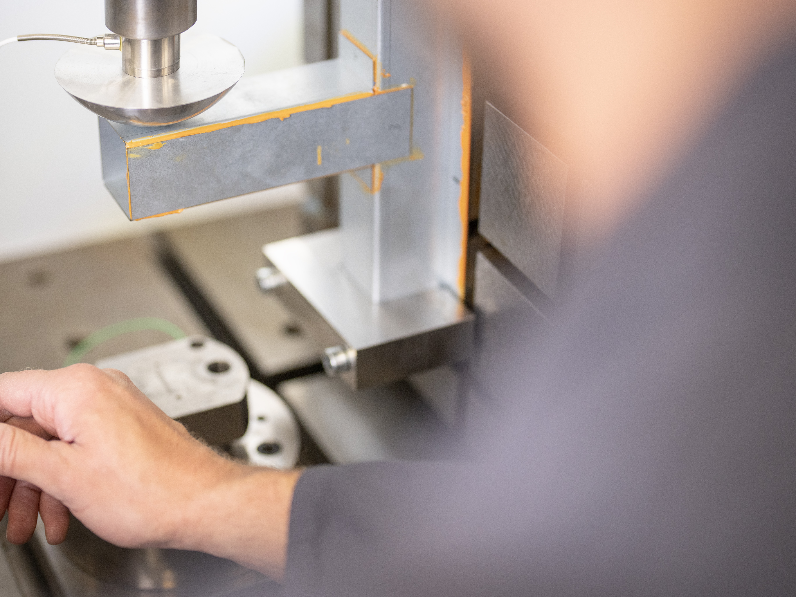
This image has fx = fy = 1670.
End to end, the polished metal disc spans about 104mm.
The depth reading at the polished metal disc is 934mm.
